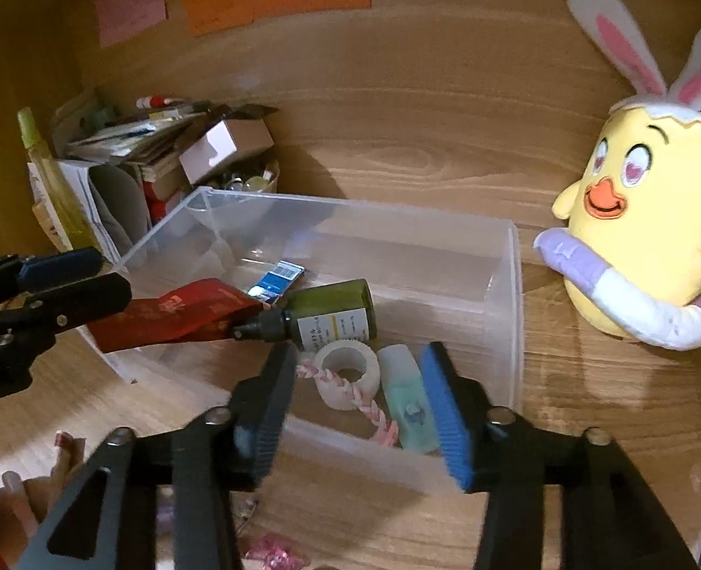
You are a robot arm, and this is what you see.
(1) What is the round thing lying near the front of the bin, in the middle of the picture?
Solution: It looks like a roll of white tape.
(2) Calculate the distance from pixel (x=321, y=135) to the pale teal bottle at (x=409, y=406). (in mm) No need to be exact.
Solution: 269
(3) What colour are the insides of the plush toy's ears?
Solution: Pink
(4) Please report the distance between the lens and pixel (x=321, y=135). (in mm) No need to be exact.
Solution: 322
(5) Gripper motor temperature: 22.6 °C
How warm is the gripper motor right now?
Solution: 22.6 °C
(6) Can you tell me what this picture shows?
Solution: A clear plastic bin holding a few small items sits on a wooden surface beside a plush toy with bunny ears, with black gripper parts in the foreground and a pile of papers and boxes behind.
(7) distance from camera to the pale teal bottle at (x=409, y=406)? (in mm) No need to be exact.
Solution: 182
